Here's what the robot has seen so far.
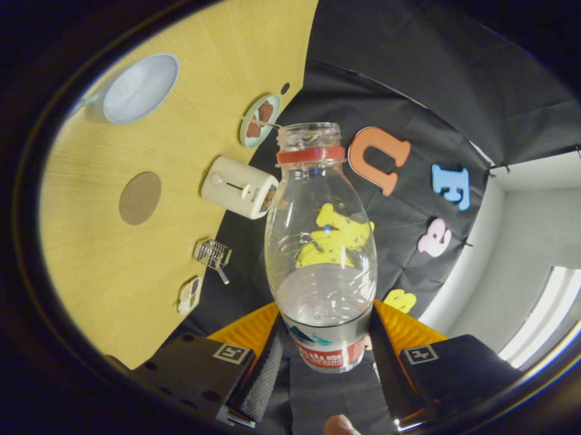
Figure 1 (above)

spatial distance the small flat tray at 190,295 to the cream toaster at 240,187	0.49 m
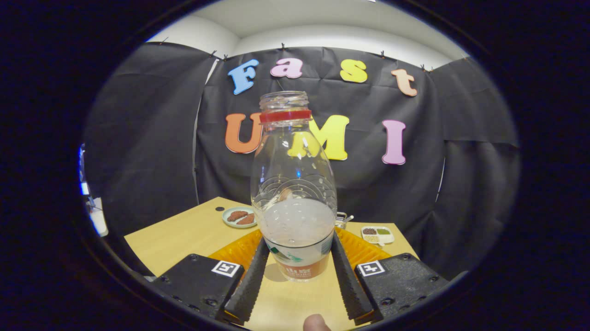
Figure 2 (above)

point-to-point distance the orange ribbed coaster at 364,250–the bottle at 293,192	0.08 m
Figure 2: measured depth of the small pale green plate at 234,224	0.62 m
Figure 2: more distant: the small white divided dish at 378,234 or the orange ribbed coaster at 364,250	the small white divided dish
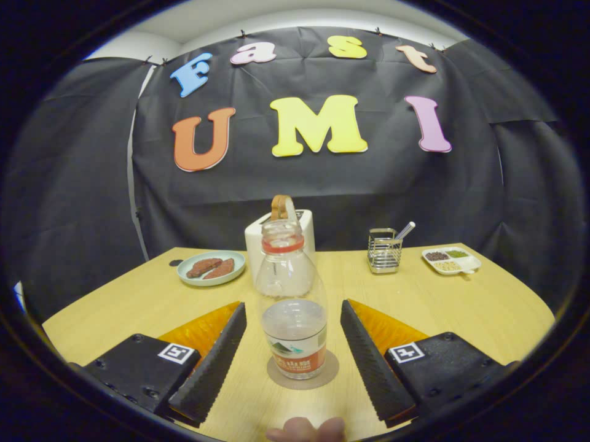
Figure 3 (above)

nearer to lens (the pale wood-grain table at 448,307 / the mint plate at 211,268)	the pale wood-grain table
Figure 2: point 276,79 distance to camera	0.93 m
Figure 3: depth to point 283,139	0.71 m
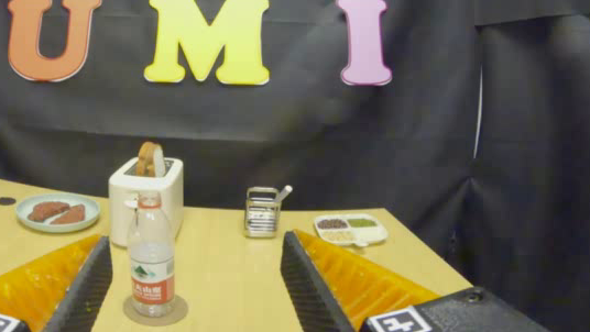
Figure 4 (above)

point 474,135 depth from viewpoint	1.10 m
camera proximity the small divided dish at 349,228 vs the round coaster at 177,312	the round coaster
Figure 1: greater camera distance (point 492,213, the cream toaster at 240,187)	point 492,213
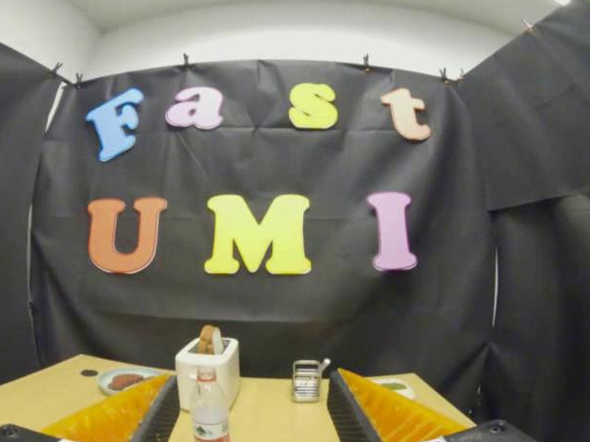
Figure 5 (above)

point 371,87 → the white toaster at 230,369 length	1.35 m
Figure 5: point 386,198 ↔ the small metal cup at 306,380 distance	0.74 m
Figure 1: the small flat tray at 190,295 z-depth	0.61 m
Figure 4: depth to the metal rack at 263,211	0.79 m
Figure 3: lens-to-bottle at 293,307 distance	0.14 m
